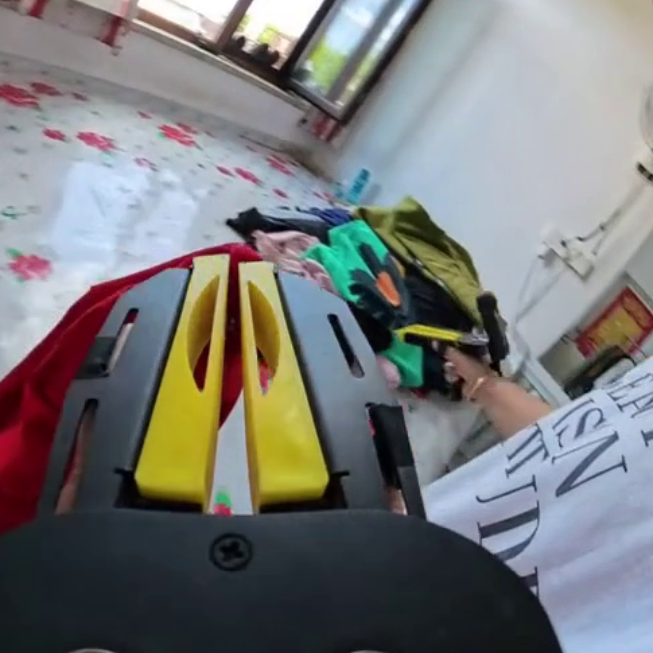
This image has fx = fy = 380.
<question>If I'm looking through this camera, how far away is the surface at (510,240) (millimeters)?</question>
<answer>Close to 1992 millimeters.</answer>
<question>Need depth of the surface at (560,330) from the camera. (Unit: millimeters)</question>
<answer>Somewhere near 1941 millimeters.</answer>
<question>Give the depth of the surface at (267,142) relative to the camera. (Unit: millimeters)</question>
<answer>Depth: 2179 millimeters.</answer>
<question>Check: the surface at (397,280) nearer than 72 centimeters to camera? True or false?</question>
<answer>false</answer>
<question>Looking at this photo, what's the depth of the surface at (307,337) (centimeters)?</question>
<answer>Approximately 9.4 centimeters.</answer>
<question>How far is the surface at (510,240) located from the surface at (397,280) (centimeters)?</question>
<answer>The distance is about 130.9 centimeters.</answer>
